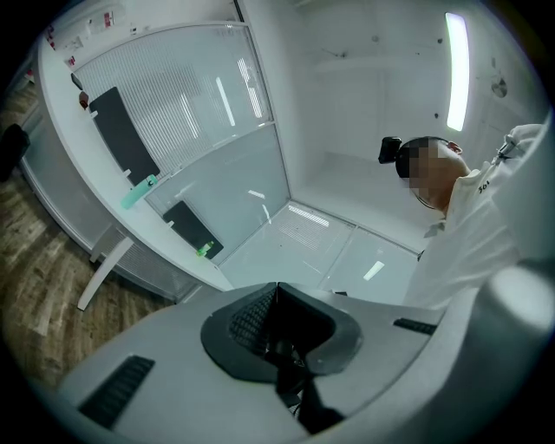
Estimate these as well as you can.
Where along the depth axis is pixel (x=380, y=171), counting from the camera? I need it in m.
2.24

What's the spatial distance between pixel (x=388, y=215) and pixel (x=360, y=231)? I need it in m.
0.60

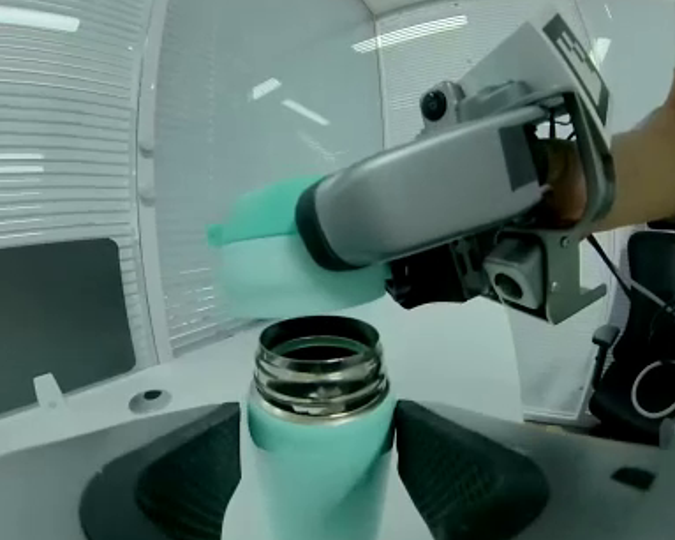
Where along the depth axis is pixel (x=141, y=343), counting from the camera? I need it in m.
0.43

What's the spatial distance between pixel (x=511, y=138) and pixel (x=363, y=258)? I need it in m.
0.06

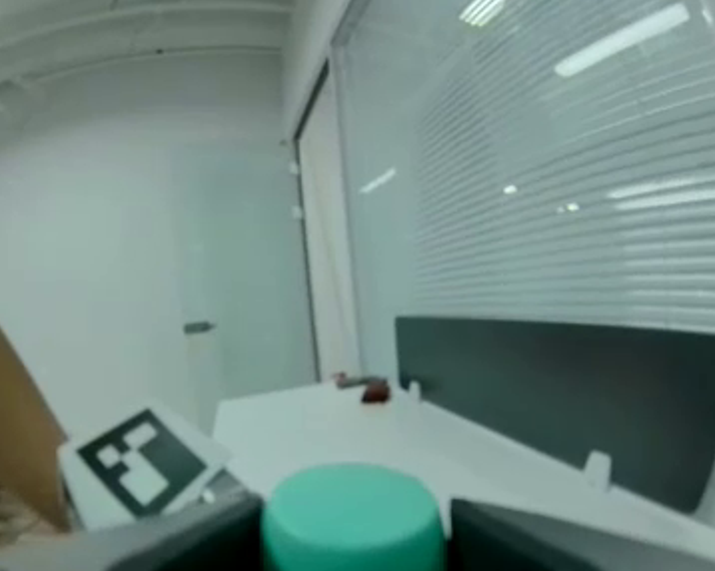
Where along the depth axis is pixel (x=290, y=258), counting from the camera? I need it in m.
2.21

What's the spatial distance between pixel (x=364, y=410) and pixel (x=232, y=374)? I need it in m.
1.52

